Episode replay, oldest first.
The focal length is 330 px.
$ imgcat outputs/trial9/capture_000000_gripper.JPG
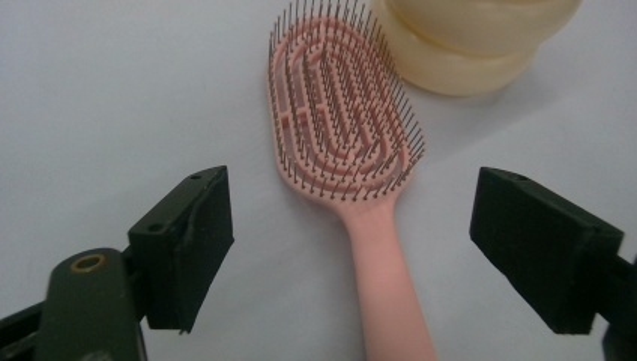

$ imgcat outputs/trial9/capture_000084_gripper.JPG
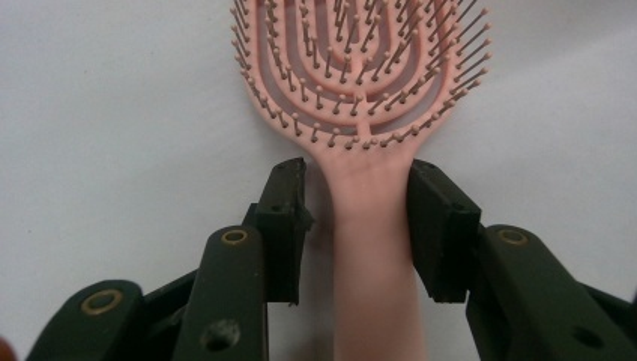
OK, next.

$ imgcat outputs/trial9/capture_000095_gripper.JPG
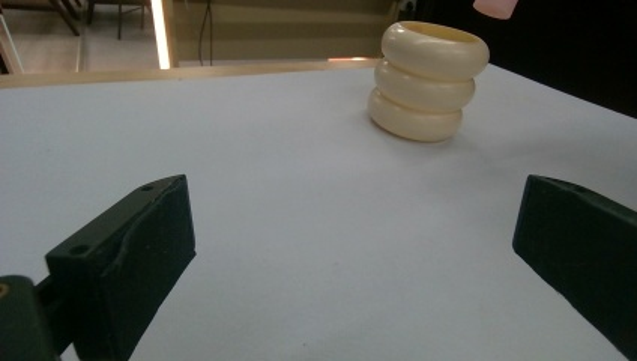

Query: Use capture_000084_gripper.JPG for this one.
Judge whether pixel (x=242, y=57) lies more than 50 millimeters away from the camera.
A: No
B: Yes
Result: B
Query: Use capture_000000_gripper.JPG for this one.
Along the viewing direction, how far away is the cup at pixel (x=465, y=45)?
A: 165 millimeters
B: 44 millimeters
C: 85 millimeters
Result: A
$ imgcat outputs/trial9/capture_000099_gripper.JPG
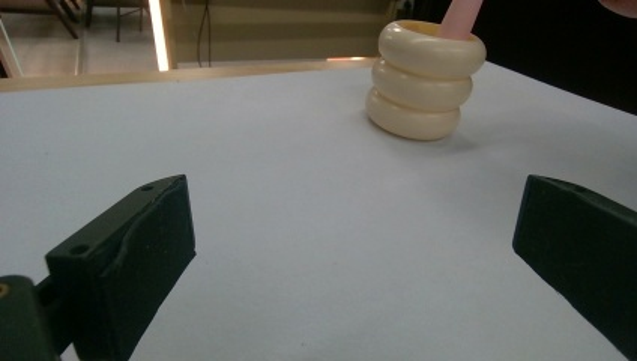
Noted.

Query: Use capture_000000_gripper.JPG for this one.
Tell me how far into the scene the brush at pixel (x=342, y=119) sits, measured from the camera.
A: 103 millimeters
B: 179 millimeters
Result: B
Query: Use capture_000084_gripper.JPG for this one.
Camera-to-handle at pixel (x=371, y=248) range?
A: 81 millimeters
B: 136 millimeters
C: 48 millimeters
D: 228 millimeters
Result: A
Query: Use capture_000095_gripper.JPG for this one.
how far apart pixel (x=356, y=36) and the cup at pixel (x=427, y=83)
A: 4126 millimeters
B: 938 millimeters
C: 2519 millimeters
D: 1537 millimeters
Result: D
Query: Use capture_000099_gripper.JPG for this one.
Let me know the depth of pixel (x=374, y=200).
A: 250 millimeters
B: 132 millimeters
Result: A
